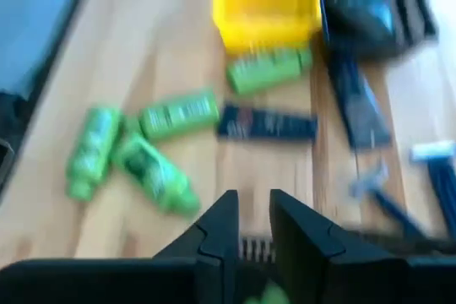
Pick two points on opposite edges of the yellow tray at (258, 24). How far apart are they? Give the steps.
Real size ≈ 10.7 cm
Edge pixels: (218, 27), (321, 27)
Size in the image = 321 - 218 = 103 px
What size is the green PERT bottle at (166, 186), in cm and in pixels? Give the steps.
Real size ≈ 9.9 cm
Edge pixels: (122, 143), (195, 214)
Size in the image = √((195 - 122)² + (214 - 143)²) = 102 px
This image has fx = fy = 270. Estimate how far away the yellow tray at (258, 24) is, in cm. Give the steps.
Depth = focal length · real size / size in the image = 270 · 10.7 / 103 = 28.0 cm
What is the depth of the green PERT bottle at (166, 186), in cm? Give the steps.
Depth = focal length · real size / size in the image = 270 · 9.9 / 102 = 26.2 cm
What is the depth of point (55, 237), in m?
0.26
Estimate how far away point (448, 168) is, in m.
0.26
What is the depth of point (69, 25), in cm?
37.1
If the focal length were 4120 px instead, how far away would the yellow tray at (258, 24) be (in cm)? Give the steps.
Depth = focal length · real size / size in the image = 4120 · 10.7 / 103 = 428.0 cm
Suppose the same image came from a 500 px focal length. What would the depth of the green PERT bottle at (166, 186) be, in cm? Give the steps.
Depth = focal length · real size / size in the image = 500 · 9.9 / 102 = 48.5 cm
